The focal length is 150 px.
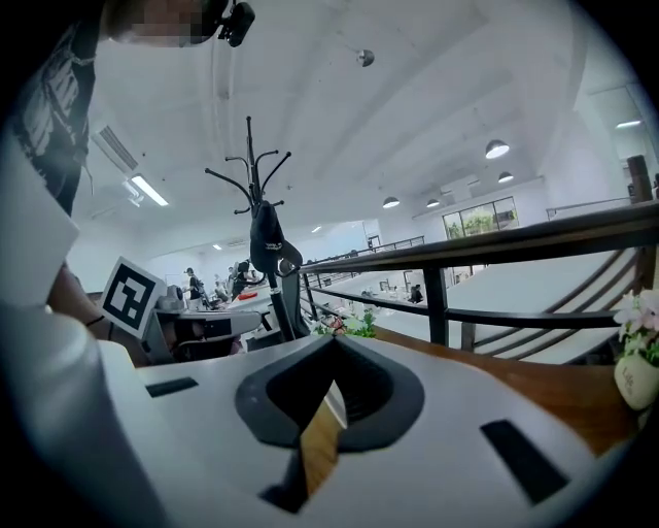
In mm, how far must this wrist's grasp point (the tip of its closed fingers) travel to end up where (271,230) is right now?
533

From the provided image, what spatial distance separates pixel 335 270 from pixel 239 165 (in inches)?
131.18

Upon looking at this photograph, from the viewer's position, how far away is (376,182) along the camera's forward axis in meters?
4.66

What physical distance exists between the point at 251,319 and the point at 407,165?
528.9cm

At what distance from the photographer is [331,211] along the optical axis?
4.53m

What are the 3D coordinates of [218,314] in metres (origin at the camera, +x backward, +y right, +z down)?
(-0.169, -0.148, 0.070)

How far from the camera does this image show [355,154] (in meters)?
3.45

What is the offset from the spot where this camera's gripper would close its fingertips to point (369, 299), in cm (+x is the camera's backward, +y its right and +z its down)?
(-69.2, 20.0, 15.8)

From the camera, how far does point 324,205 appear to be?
4396 millimetres

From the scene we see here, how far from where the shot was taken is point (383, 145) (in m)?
3.22

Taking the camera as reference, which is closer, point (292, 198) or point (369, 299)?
point (369, 299)

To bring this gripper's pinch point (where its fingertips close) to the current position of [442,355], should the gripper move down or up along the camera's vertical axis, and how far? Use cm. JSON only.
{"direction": "down", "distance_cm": 19.7}

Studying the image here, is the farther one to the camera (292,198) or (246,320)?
(292,198)

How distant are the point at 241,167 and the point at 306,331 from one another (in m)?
3.49

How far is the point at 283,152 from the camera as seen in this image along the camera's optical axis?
2908 mm

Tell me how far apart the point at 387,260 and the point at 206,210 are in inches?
179.54

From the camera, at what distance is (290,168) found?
3.48 metres

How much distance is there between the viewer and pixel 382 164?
3.92 meters

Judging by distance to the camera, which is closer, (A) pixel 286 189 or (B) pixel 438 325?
(B) pixel 438 325

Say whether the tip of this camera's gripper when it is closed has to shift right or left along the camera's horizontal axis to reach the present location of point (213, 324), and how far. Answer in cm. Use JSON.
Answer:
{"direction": "left", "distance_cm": 14.5}

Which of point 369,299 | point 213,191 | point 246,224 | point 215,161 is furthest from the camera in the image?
point 246,224

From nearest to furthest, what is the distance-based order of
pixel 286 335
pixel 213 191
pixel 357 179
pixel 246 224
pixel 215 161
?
pixel 286 335, pixel 215 161, pixel 213 191, pixel 246 224, pixel 357 179

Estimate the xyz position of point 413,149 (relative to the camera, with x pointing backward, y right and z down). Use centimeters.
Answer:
(-327.2, 209.7, -288.7)

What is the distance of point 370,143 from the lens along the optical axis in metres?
3.14

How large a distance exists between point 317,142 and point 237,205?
2.53 m

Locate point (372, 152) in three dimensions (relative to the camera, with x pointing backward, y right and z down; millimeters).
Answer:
(-3434, 1002, -2746)

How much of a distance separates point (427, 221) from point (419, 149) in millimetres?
2986
